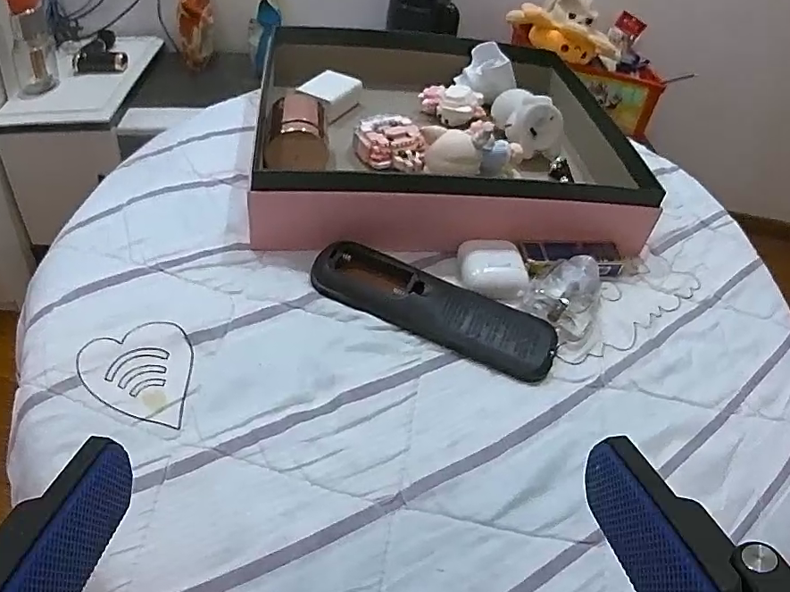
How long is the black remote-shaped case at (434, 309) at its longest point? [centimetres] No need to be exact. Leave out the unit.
15
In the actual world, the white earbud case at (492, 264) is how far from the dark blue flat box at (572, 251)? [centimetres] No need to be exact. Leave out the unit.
7
